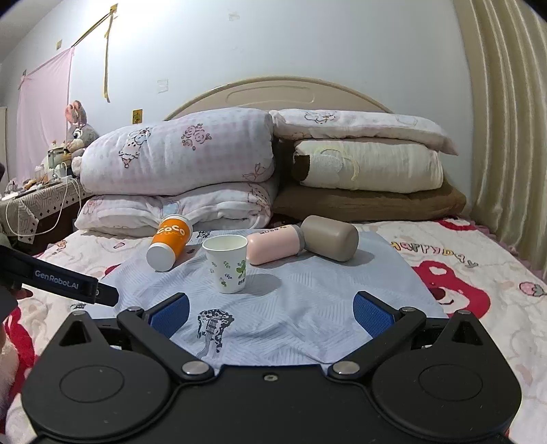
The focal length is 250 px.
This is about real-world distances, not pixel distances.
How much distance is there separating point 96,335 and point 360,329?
30.9 cm

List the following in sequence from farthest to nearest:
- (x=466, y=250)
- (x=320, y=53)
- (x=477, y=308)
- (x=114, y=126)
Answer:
(x=114, y=126)
(x=320, y=53)
(x=466, y=250)
(x=477, y=308)

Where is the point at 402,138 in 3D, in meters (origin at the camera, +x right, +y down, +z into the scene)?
(0.417, -0.312, 0.681)

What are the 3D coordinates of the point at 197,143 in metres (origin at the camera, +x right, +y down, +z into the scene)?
(-0.187, -0.243, 0.609)

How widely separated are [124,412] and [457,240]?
781 mm

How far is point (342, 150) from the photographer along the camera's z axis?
0.69 meters

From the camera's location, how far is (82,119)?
1117mm

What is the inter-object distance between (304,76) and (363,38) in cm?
38.4

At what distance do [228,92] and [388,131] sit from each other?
0.76m

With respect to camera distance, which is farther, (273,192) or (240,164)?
(273,192)

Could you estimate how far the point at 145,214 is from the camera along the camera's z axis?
2.226 feet

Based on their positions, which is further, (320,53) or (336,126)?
(320,53)

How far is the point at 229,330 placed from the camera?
1.050ft

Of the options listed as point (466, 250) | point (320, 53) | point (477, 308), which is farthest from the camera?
point (320, 53)

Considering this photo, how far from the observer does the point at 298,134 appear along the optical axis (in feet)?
2.37

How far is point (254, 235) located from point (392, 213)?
47.6 centimetres

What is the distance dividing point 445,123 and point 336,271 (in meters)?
1.15

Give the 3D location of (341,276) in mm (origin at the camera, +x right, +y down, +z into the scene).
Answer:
(127, 68, 435)

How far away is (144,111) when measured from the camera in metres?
1.21

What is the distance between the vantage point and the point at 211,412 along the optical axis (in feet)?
0.14

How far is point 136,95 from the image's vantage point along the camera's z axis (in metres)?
1.17

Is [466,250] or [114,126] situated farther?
[114,126]

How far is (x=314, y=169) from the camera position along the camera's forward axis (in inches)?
27.64
